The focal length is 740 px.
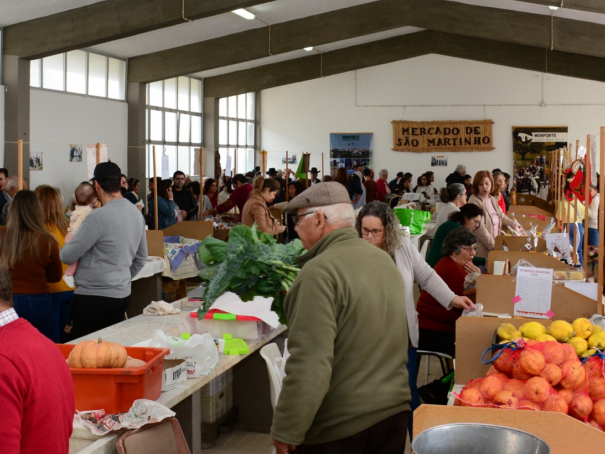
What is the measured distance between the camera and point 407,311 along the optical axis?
4.04 m

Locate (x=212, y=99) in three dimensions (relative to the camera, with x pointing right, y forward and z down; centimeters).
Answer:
(-202, 1652, -285)

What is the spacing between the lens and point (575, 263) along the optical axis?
6558mm

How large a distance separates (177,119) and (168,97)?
0.55m

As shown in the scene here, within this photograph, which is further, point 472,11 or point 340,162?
point 340,162

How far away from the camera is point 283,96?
18.5 meters

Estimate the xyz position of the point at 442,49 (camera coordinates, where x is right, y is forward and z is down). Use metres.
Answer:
(2.98, 15.50, -3.77)

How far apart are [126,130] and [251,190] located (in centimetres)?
456

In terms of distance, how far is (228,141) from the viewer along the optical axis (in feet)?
57.2

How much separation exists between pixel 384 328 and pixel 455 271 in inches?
95.5

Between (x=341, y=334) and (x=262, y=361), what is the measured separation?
8.96ft

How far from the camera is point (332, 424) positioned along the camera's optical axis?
2.18 meters

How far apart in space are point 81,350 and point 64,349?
1.05 feet

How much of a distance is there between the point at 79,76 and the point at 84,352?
10.2 m

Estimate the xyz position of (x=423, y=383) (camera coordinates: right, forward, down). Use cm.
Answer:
(90, 558, 116)

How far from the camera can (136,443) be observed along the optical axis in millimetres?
2577

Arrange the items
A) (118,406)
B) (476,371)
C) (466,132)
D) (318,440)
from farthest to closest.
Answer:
(466,132) → (476,371) → (118,406) → (318,440)

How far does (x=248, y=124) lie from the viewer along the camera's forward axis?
729 inches

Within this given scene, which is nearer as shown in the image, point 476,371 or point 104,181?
point 476,371

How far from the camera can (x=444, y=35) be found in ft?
49.8

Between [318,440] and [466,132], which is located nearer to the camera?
[318,440]

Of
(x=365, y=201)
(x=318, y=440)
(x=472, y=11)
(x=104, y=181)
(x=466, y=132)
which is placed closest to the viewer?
(x=318, y=440)

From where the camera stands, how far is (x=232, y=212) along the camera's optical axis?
1259 centimetres
